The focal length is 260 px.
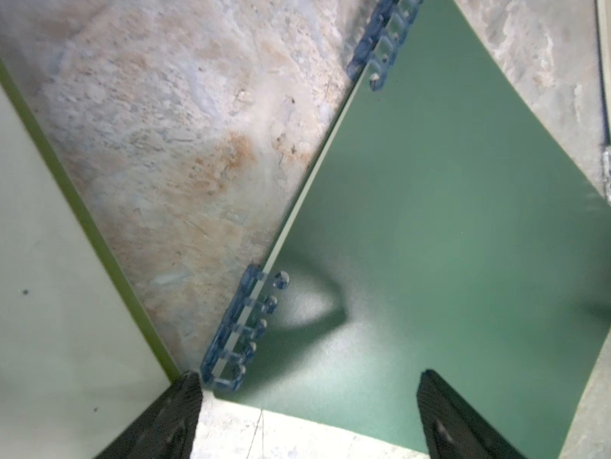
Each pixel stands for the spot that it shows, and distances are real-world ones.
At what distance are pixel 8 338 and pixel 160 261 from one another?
4.9 cm

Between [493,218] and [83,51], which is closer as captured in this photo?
[83,51]

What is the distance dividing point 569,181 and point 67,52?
0.255 metres

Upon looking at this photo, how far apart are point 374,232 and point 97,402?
0.124 metres

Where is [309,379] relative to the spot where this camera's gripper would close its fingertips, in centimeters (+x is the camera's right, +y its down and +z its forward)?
(0.1, 1.3, 2.2)

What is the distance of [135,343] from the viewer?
0.094 meters

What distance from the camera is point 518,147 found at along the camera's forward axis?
14.4 centimetres

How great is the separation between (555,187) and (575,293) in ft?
0.248

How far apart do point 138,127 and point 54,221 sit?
0.039 metres

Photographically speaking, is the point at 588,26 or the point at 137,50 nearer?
the point at 137,50

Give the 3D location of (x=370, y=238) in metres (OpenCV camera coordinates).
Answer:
(0.031, 0.004, 0.119)

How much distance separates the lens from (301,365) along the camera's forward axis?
0.376ft

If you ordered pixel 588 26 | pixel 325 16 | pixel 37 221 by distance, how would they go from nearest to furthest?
1. pixel 37 221
2. pixel 325 16
3. pixel 588 26

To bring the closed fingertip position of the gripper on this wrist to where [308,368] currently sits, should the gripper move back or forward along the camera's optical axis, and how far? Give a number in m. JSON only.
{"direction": "forward", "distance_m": 0.021}

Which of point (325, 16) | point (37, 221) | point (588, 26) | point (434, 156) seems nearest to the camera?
point (37, 221)

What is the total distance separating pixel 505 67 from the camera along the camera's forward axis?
0.135 metres

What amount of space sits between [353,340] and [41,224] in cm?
12.5

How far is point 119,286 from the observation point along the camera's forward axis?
0.090 m

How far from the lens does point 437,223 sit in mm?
131

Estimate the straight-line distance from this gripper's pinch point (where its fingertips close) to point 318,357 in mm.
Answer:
23

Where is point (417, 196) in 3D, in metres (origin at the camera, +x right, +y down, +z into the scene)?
(0.055, -0.015, 0.126)

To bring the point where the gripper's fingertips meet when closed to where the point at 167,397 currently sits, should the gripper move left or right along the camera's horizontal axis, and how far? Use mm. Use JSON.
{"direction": "left", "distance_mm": 44}

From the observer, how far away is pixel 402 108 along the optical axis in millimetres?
118

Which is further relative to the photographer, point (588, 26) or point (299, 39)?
point (588, 26)

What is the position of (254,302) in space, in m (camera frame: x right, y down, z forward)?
(-0.020, 0.027, 0.103)

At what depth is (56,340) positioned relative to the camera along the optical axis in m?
0.086

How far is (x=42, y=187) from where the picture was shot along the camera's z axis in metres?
0.082
